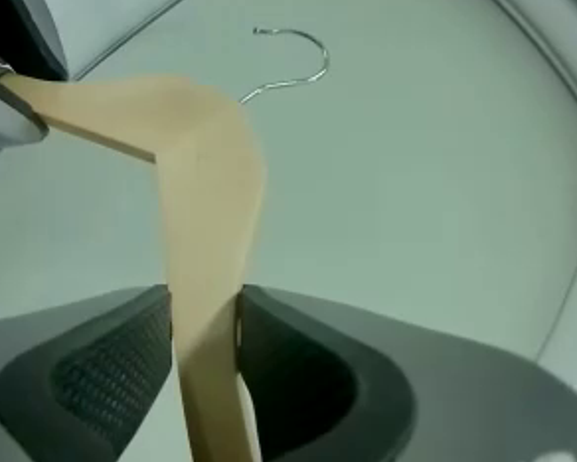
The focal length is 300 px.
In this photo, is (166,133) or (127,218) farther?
(127,218)

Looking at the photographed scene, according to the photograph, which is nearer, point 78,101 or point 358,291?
point 78,101

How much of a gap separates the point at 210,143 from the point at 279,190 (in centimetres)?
56.5

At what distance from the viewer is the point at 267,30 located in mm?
650

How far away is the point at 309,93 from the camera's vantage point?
0.683m

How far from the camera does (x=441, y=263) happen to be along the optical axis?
794mm

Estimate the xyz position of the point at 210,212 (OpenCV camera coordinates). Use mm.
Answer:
(-28, -6, 107)

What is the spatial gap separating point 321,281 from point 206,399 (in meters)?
0.601

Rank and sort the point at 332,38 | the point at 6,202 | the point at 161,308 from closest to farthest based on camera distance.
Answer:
1. the point at 161,308
2. the point at 6,202
3. the point at 332,38

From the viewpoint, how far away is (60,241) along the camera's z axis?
54.2cm

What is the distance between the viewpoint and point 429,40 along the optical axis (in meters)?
0.782

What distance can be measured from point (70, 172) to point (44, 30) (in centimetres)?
57.3

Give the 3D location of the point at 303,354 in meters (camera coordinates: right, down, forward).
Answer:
(0.005, 0.034, 0.086)

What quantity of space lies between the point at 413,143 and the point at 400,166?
0.082 metres

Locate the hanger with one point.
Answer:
[206,237]

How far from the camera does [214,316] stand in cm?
11.3

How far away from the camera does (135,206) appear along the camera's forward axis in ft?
1.936

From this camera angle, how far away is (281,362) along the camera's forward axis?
96 mm
